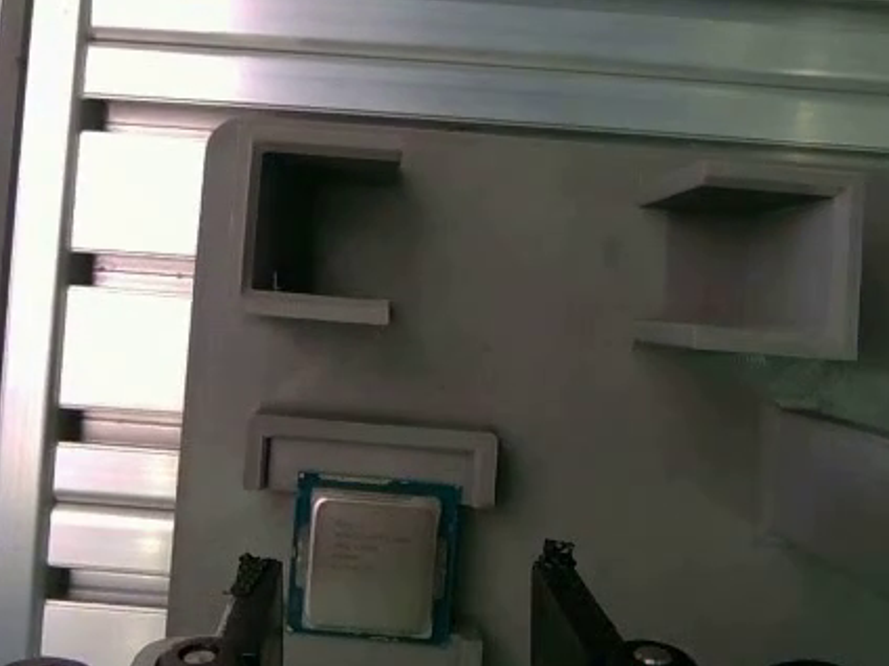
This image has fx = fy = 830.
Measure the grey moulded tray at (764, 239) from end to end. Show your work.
True size ≈ 3.9 cm
Edges: (744, 352), (754, 161)
Apparent size = √((754 - 744)² + (352 - 161)²) = 191 px
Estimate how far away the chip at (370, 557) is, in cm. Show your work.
True size ≈ 3.6 cm
Edges: (295, 551), (452, 564)
Apparent size = √((452 - 295)² + (564 - 551)²) = 158 px
Distance = focal length · true size / apparent size = 830 · 3.6 / 158 = 18.9 cm
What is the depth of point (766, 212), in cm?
19.0
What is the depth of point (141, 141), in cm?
21.3
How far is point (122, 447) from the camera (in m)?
0.211
